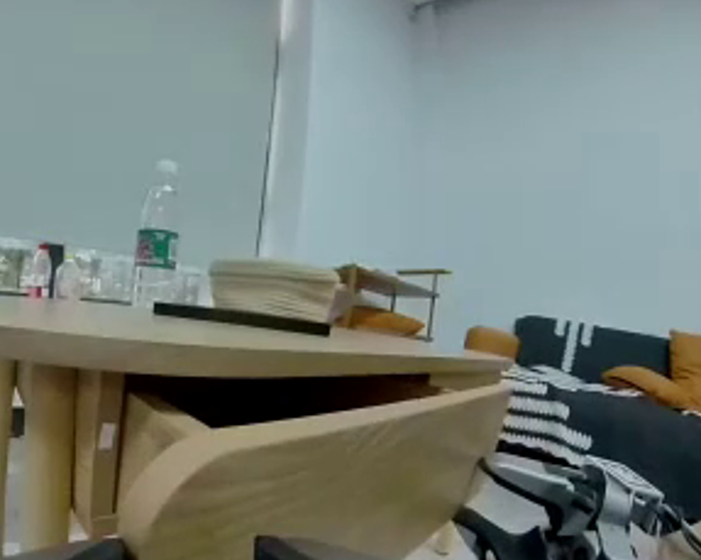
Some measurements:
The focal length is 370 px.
> Of the two, pixel (396, 238) and pixel (238, 213), which is closest to the camera?
pixel (238, 213)
> Distance from pixel (238, 213) to pixel (370, 128), in m? Digits only.
1.00
> How far away from the viewer does pixel (370, 128) sit, in m? Digits only.
2.28
> Give the depth of pixel (10, 187) relative to the camera. (in m) Digits only.
0.93
> Which object lies further away from the lens, pixel (130, 233) or pixel (338, 42)?
pixel (338, 42)
> Quick one: depth of pixel (511, 189), in m? Digits only.
2.46
> Determine the distance from pixel (338, 42) to pixel (396, 238). (in m) Digits only.
1.20
